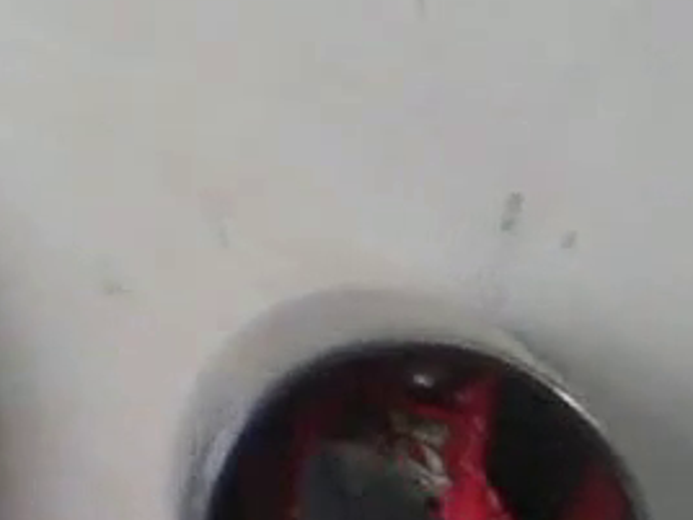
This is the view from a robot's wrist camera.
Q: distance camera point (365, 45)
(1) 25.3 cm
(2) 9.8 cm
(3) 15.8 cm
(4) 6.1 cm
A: (1) 25.3 cm
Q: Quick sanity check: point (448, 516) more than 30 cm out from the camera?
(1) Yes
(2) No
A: (2) No
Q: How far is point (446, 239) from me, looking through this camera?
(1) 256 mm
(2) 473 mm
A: (1) 256 mm
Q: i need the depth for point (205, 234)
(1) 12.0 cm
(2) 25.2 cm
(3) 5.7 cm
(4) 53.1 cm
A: (2) 25.2 cm
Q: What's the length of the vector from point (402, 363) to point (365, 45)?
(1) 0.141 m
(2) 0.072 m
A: (2) 0.072 m
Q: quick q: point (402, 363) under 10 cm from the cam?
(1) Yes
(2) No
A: (2) No
